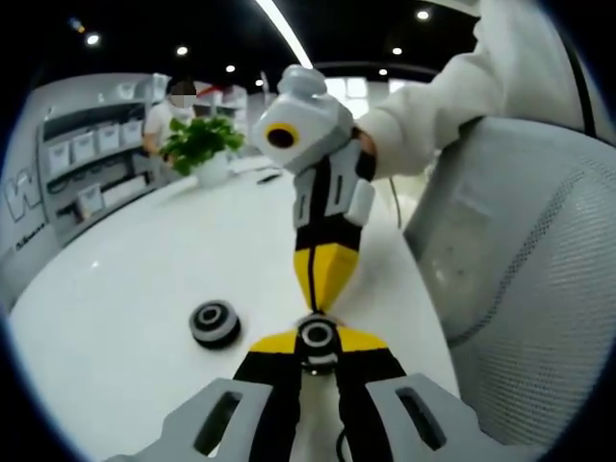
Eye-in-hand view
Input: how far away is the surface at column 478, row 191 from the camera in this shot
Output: Roughly 16.7 centimeters.
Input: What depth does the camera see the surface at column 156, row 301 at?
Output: 17.3 centimeters, roughly.
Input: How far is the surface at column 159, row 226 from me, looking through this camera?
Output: Depth: 38.8 centimeters.
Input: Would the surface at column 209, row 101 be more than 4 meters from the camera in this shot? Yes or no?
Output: no
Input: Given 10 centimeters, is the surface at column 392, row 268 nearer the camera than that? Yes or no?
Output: no
